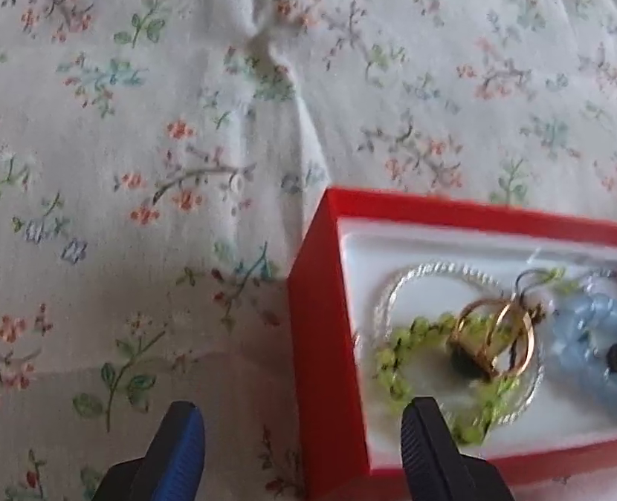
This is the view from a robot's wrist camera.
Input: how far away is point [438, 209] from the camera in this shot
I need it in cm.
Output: about 18.8 cm
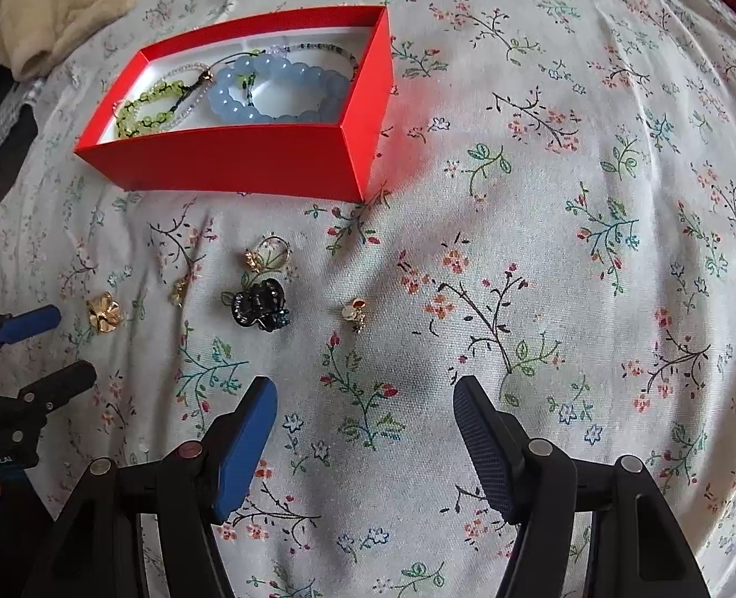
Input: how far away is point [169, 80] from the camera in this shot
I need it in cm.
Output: about 15.6 cm
